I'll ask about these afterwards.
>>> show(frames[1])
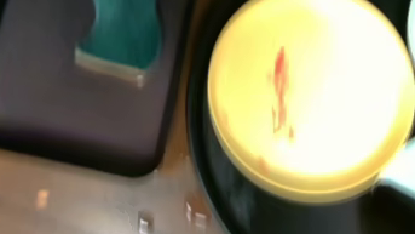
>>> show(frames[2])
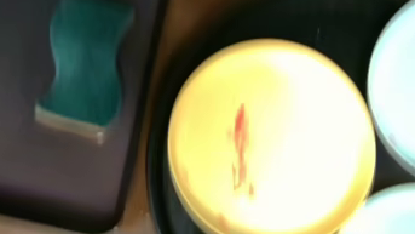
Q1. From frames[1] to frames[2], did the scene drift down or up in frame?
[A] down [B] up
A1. A

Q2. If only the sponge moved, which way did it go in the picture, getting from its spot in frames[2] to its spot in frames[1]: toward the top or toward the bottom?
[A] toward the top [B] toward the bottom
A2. A

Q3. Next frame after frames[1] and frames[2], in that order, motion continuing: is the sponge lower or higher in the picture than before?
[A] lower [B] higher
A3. A

